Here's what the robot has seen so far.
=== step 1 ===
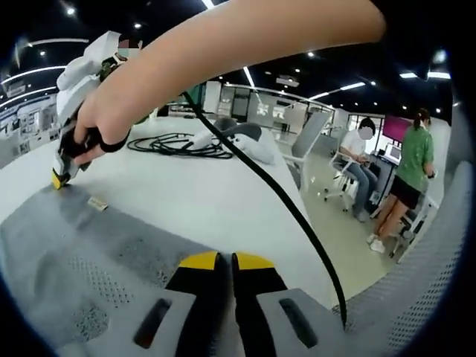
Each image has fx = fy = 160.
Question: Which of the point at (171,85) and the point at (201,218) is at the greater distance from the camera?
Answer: point at (201,218)

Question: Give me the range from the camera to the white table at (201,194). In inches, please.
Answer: 8.5

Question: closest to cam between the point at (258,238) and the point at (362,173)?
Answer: point at (258,238)

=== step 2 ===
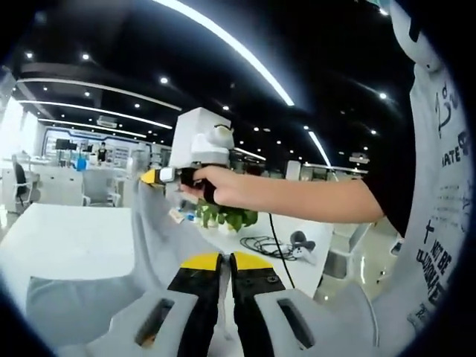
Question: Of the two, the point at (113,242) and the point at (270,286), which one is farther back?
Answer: point at (113,242)

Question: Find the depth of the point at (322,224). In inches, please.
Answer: 55.3

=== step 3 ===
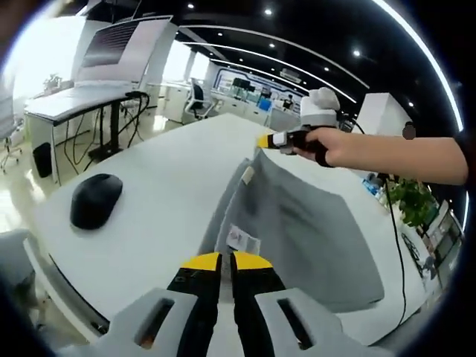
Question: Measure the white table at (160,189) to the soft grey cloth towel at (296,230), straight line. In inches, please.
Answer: 9.3

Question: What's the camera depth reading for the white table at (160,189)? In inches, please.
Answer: 9.0

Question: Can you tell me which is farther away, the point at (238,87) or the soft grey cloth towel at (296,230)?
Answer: point at (238,87)

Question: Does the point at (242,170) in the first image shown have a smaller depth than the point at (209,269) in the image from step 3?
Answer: No

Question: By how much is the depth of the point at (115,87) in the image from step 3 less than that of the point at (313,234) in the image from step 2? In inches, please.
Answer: 30.5

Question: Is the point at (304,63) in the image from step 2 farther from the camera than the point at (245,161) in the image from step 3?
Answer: Yes

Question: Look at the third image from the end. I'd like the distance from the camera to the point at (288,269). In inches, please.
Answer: 4.6

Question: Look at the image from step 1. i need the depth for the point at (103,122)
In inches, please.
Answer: 3.7

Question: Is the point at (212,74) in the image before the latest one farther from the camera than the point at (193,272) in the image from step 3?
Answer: Yes

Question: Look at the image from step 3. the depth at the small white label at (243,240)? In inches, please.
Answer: 7.7

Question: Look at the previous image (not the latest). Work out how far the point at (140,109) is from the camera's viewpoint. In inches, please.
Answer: 153.4

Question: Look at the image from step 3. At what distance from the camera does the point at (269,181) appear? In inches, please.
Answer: 14.1

